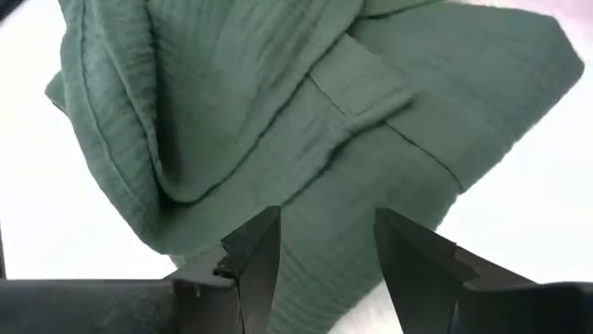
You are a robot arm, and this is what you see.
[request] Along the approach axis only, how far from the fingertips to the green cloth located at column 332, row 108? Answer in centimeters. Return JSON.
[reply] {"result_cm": 5.6}
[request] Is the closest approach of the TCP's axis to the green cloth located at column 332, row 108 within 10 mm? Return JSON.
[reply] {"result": false}
